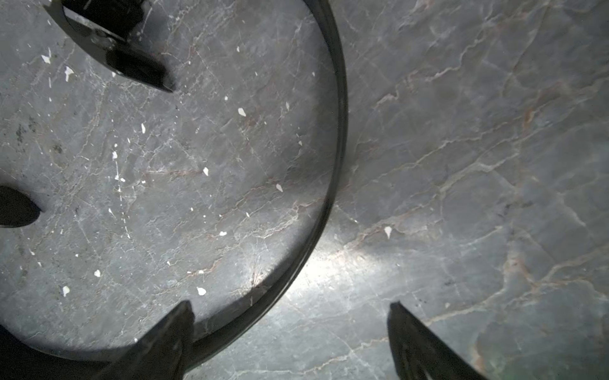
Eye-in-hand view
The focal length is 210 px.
[request] How far forward is the belt at pixel (342, 131), measured from the fingertips along where the gripper points?
[reply] 7.9cm
[request] Quick one: lateral offset from the jaws to the belt at pixel (342, 131)?
[reply] right by 3.0cm
[request] Find how much the belt at pixel (342, 131) is above or below the end effector axis, per the wrist camera.
[reply] up by 5.7cm
